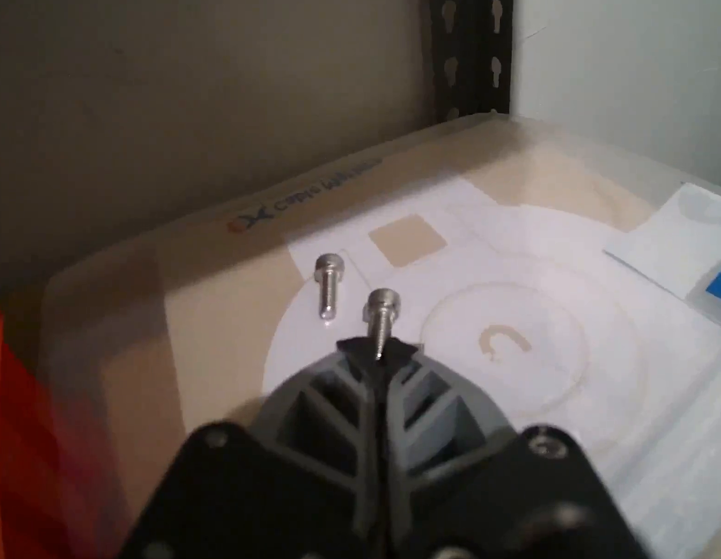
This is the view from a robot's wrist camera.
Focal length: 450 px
Input: how far between the spot at pixel <557, 203> and the spot at pixel <513, 524>
[A] 0.031 meters
[B] 0.282 meters
[C] 0.134 meters
[D] 0.064 meters
Output: [C]
Input: The spot at pixel <643, 346> vs the spot at pixel <469, 198>, which is nearer the lens?
[A] the spot at pixel <643, 346>
[B] the spot at pixel <469, 198>
Output: [A]
Input: Please tell me the depth of the spot at pixel <209, 223> as seen from the camera.
[A] 0.335 meters
[B] 0.579 meters
[C] 0.193 meters
[D] 0.112 meters
Output: [C]
Input: depth of the spot at pixel <138, 465>
[A] 0.057 meters
[B] 0.118 meters
Output: [B]
